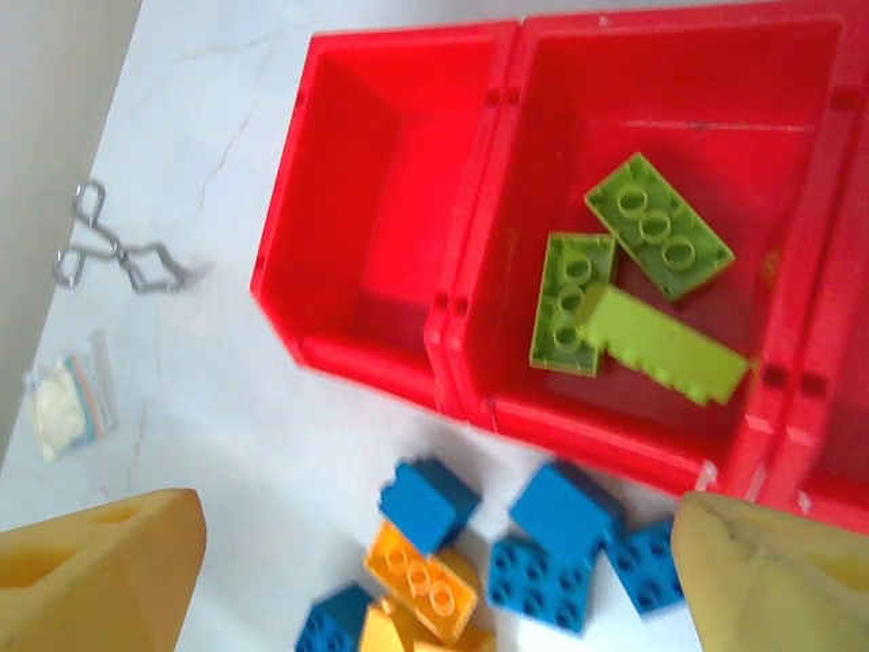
real length of the green lego at pixel (653, 223), in mm? Tell me briefly. -> The object referred to as the green lego at pixel (653, 223) is roughly 65 millimeters long.
Test: the green lego at pixel (653, 223) width greater than 43 millimeters? Write 1 for yes and 0 for no. -> 0
